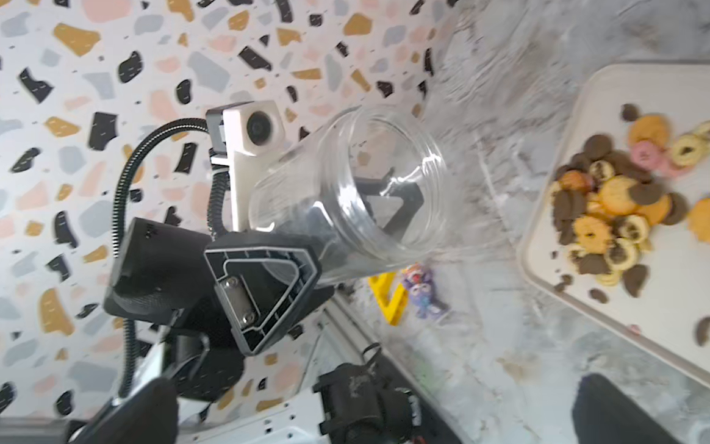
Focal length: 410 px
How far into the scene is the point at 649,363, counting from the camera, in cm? 39.1 centimeters.
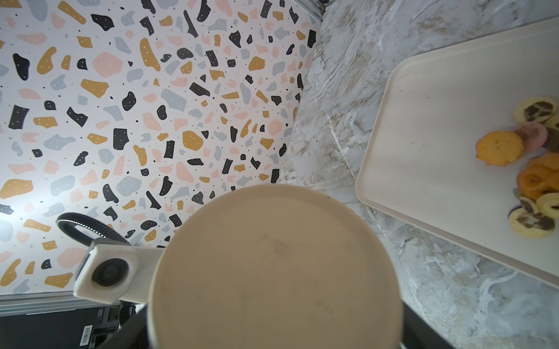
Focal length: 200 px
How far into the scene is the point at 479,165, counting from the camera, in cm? 26.1 centimeters.
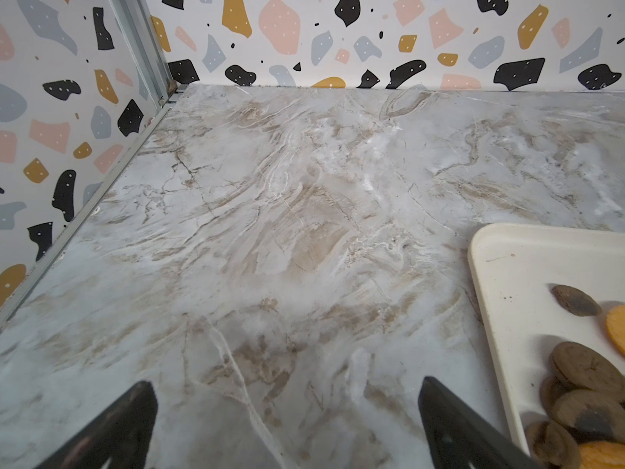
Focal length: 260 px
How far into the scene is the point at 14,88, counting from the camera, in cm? 23.3 centimeters.
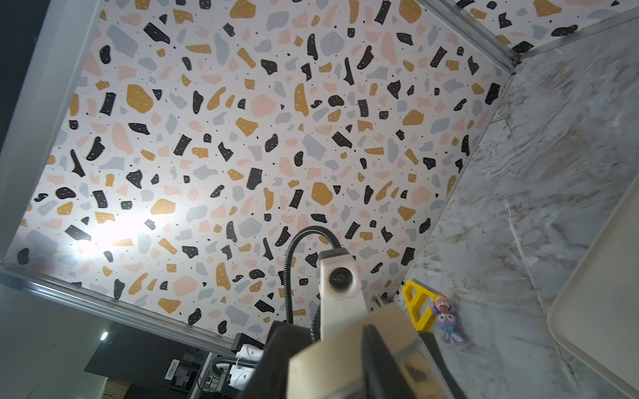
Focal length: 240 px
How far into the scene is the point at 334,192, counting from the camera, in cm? 68.7 centimeters.
